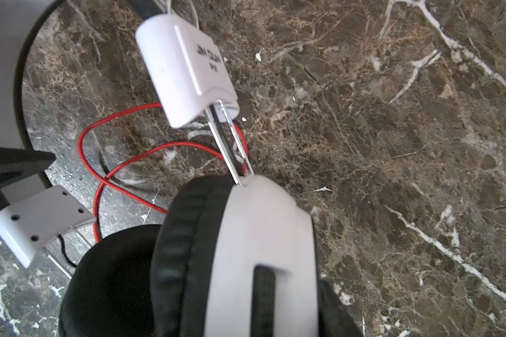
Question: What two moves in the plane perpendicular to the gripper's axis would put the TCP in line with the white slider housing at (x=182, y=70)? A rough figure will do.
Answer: 2 cm left and 7 cm up

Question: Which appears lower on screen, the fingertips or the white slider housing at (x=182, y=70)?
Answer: the fingertips

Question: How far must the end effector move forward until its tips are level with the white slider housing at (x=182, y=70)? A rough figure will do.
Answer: 2 cm

